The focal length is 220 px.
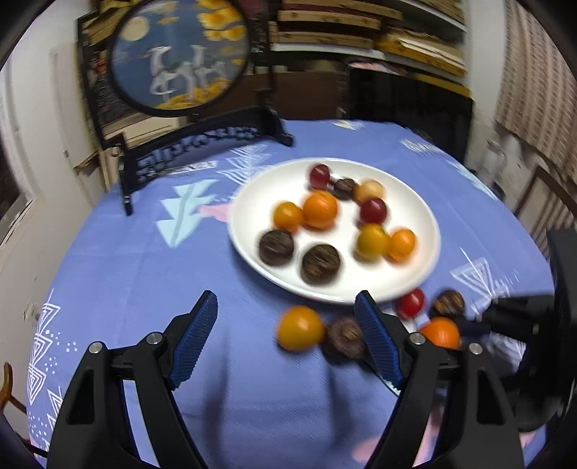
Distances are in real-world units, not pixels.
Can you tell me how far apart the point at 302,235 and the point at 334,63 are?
1.219 meters

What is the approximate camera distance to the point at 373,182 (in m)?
0.283

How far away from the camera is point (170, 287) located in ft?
0.720

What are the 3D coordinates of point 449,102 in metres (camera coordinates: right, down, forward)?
(1.022, -0.834, 0.898)

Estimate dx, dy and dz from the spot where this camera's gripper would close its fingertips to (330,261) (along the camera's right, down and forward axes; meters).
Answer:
(0.041, -0.012, 0.068)

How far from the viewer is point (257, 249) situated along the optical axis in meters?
0.229

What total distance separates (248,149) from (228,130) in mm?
66

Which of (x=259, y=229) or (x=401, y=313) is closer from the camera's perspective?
(x=401, y=313)

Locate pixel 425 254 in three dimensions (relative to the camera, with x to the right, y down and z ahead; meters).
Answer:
(0.154, 0.020, 0.209)

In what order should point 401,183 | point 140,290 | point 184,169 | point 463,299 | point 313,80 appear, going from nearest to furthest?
1. point 463,299
2. point 140,290
3. point 401,183
4. point 184,169
5. point 313,80

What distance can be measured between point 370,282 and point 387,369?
0.488 ft

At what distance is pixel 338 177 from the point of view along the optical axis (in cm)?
33.9

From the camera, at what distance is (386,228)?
0.874 ft

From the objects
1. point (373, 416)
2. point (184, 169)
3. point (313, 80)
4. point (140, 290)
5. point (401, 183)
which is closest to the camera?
point (373, 416)

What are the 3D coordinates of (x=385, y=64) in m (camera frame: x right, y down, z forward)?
(0.595, -1.025, 0.916)

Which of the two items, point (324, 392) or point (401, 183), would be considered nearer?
point (324, 392)

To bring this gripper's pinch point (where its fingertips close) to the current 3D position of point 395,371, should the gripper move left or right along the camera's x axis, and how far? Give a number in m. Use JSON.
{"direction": "right", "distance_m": 0.040}

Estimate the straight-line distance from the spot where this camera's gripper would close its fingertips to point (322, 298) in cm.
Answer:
5.0

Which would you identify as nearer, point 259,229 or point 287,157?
point 259,229

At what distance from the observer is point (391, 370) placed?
65 mm

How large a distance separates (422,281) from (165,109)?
49.8 cm

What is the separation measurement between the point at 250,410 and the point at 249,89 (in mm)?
1238

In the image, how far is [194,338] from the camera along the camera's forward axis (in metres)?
0.083

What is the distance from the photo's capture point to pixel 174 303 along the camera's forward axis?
20.5 centimetres

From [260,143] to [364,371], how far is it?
0.503m

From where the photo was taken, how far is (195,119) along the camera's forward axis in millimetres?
381

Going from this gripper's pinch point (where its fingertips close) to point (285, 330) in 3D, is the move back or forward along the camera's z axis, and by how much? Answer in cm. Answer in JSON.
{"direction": "forward", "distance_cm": 2.8}
